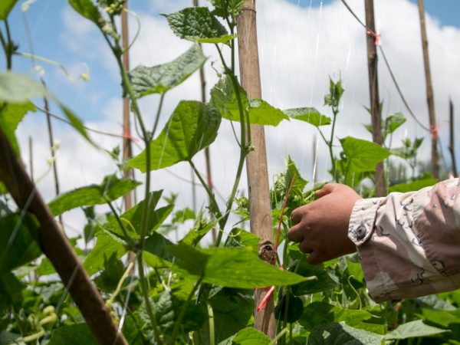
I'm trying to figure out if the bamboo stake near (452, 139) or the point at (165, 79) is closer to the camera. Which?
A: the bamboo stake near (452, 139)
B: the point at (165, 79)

B

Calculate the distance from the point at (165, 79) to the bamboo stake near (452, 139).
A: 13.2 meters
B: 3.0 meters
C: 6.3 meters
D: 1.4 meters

B

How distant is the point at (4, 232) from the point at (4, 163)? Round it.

0.1 meters

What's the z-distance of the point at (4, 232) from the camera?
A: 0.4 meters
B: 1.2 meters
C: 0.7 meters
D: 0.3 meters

B

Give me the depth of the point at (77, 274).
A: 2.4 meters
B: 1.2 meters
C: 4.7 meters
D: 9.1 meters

B

